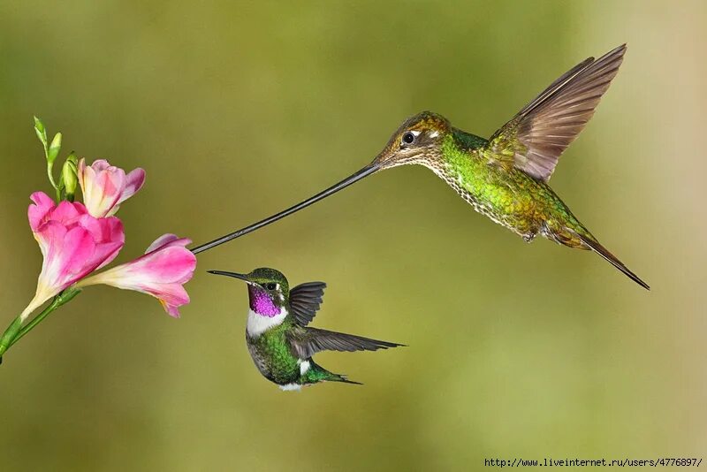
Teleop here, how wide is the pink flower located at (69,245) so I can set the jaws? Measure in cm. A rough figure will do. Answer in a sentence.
The pink flower located at (69,245) is roughly 4 cm across.
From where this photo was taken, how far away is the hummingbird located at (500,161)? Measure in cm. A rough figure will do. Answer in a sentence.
Seen from the camera, the hummingbird located at (500,161) lies at a depth of 56 cm.
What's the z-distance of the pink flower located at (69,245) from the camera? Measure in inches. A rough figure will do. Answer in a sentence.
The distance from the camera to the pink flower located at (69,245) is 18 in.
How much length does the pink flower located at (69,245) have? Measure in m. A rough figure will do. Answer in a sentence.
The estimated length of the pink flower located at (69,245) is 0.05 m.
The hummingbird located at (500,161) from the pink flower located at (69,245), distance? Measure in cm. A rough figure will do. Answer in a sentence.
The distance from the hummingbird located at (500,161) to the pink flower located at (69,245) is 22 cm.
